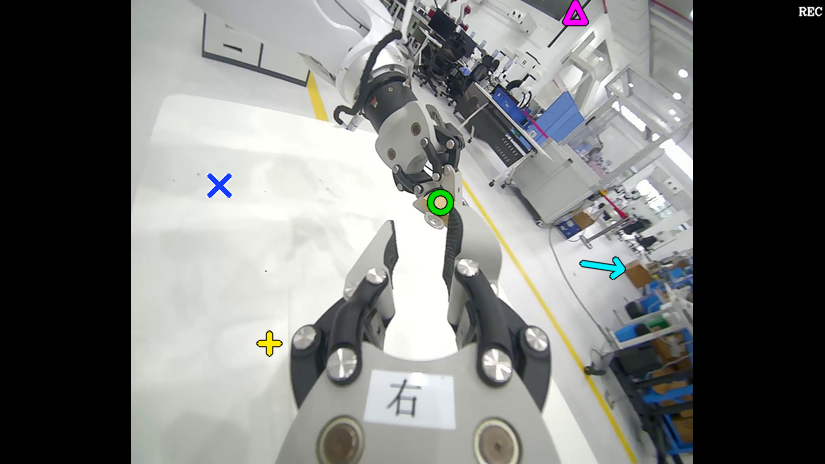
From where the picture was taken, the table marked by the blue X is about 0.3 metres away.
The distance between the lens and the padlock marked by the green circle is 0.2 metres.
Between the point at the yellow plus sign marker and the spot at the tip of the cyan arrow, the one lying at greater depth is the spot at the tip of the cyan arrow.
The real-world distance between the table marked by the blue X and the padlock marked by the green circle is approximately 0.3 metres.
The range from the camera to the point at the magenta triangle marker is 4.6 metres.
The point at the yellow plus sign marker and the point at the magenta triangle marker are 7.9 metres apart.
